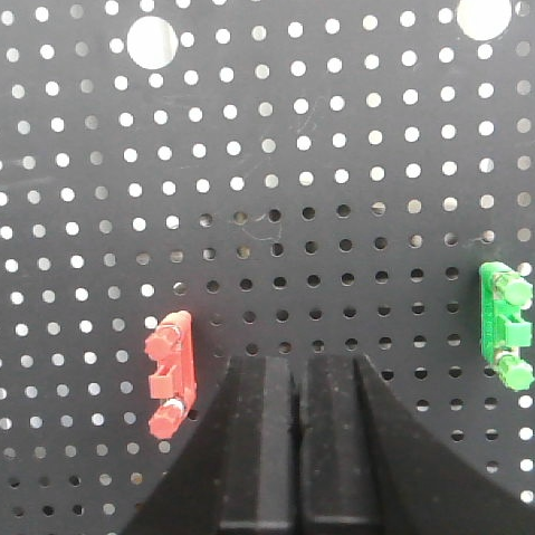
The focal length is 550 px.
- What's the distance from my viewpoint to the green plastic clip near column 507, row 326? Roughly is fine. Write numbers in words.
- twenty-three centimetres
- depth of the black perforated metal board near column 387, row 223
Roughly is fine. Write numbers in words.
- twenty-six centimetres
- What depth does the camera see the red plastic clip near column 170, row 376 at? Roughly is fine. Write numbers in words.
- twenty-four centimetres
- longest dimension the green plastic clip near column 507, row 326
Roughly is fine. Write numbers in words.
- five centimetres
